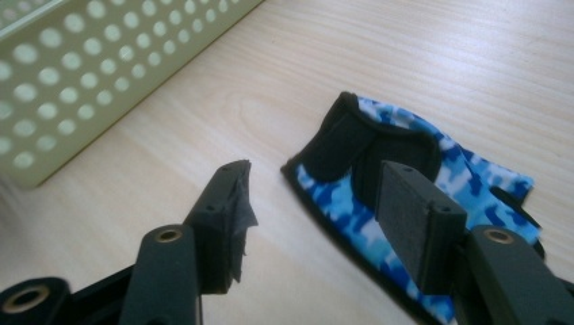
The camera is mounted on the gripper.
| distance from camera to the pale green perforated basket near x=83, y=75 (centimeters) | 18.1 |
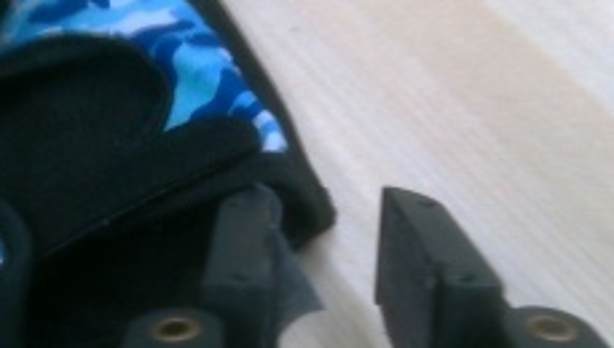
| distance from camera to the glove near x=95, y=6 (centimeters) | 13.1 |
